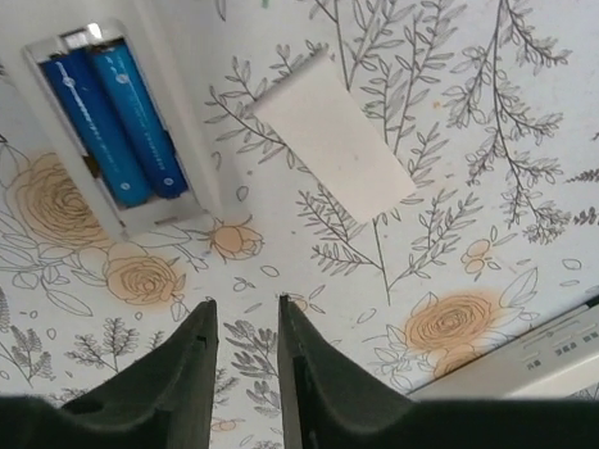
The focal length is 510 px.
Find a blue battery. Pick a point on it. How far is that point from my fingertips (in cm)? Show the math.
Where the fingertips would meet: pixel (247, 310), depth ≈ 14.9 cm
Blue battery: pixel (85, 101), depth ≈ 12.0 cm
Ahead = object depth - fingertip depth = 12.0 - 14.9 = -2.9 cm
Right of the fingertips ≈ -3.9 cm
Down from the fingertips ≈ -5.4 cm
Distance = sqrt(ahead^2 + right^2 + down^2) = sqrt((-2.9)^2 + (-3.9)^2 + (-5.4)^2) = 7.3 cm
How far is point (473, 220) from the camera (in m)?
0.191
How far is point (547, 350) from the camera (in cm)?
23.5
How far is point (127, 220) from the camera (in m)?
0.147
